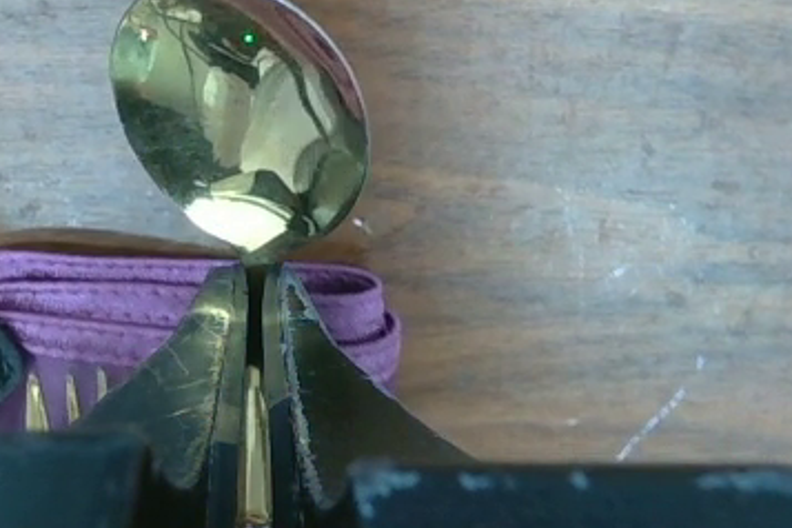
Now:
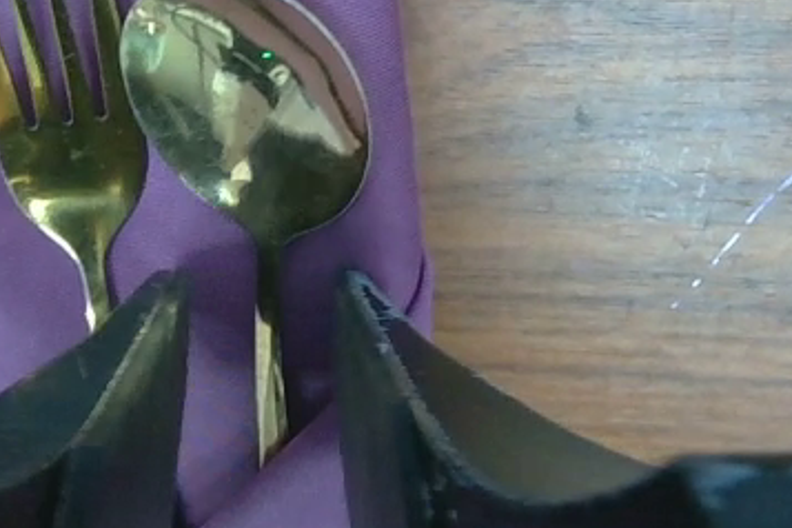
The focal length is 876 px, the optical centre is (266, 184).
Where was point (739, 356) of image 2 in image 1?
out of view
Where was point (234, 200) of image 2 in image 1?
hidden
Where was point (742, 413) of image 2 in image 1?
out of view
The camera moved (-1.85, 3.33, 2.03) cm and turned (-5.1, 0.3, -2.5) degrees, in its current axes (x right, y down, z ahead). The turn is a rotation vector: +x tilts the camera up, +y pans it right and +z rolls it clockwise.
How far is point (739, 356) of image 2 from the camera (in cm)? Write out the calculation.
Same point in image 1: out of view, so can't triangulate
Depth ≈ 15.6 cm
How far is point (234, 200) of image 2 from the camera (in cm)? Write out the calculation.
Same point in image 1: hidden, so can't triangulate
Depth ≈ 13.5 cm
